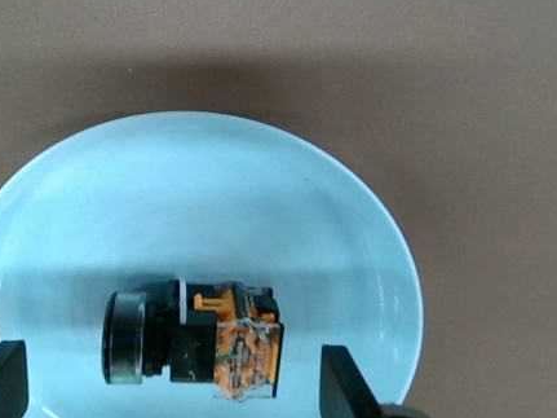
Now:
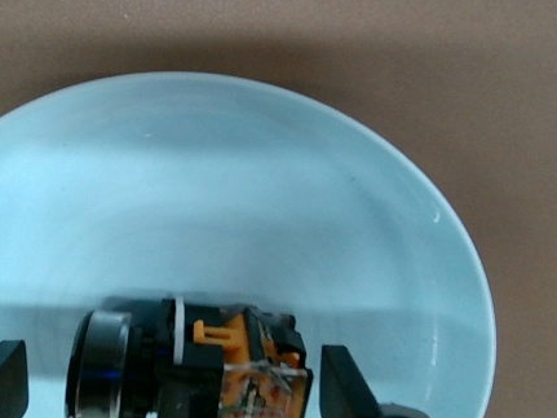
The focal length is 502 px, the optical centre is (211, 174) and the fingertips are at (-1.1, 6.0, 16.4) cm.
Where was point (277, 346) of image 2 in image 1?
[257, 309]
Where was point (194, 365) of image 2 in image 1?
[195, 323]
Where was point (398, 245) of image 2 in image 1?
[345, 226]
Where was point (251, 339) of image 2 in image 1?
[238, 305]
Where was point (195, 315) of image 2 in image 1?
[195, 290]
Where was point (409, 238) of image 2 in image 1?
[353, 222]
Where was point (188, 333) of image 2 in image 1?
[189, 303]
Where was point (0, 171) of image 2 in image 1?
[42, 189]
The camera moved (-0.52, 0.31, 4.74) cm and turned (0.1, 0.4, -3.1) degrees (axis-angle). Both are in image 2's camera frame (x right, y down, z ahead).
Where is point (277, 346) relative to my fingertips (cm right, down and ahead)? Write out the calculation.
Same point in image 1: (257, 309)
Lens distortion: small
Without the rotation = (257, 309) rotated by (-0.1, -0.4, 3.1) degrees = (246, 312)
Parallax in y = 312 - 346 = -34 px
Pixels from centre = 312 - 174 = 138 px
Depth = (focal length × move down - pixels from centre × move ahead) / parallax = (502 × 0.31 - 138 × 4.74) / (-34) = (155.62 - 654.12) / (-34) = -498.5 / (-34) = 14.7 cm
Right of the camera = (x - centre x) × depth / focal length = (277 - 211) × 14.7 / 502 = 1.9 cm
Down from the camera = (y - centre y) × depth / focal length = (346 - 174) × 14.7 / 502 = 5.0 cm
From the fingertips = (right, down, depth) - fingertips = (1.9, 5.0, 14.7) - (-1.1, 6.0, 16.4) = (3.0, -1.0, -1.7) cm
Between the fingers? maybe
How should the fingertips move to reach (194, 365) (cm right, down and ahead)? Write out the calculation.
Same point in image 1: (195, 323)
Lens distortion: small
Without the rotation = (195, 323) rotated by (-0.1, -0.4, 3.1) degrees = (183, 323)
Parallax in y = 323 - 365 = -42 px
Pixels from centre = 323 - 174 = 149 px
Depth = (focal length × move down - pixels from centre × move ahead) / parallax = (502 × 0.31 - 149 × 4.74) / (-42) = (155.62 - 706.26) / (-42) = -550.64 / (-42) = 13.1 cm
Right of the camera = (x - centre x) × depth / focal length = (194 - 211) × 13.1 / 502 = -0.4 cm
Down from the camera = (y - centre y) × depth / focal length = (365 - 174) × 13.1 / 502 = 5.0 cm
From the fingertips = (right, down, depth) - fingertips = (-0.4, 5.0, 13.1) - (-1.1, 6.0, 16.4) = (0.7, -1.0, -3.3) cm
Between the fingers? maybe
